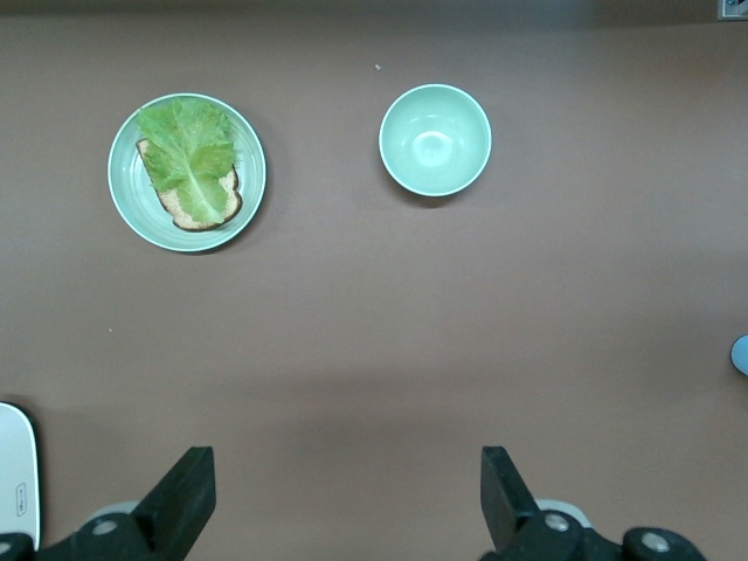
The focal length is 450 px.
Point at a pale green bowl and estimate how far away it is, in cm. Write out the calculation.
Location: (435, 133)
Endpoints: (379, 140), (491, 140)
Size in the image = 491 - 379 = 112 px
True size ≈ 13.6 cm
Distance = focal length × true size / size in the image = 450 × 13.6 / 112 = 54.6 cm
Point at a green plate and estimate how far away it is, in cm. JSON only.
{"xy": [133, 195], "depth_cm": 57.9}
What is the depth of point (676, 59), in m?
0.599
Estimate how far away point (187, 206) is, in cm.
55.9
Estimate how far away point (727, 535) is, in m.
0.619
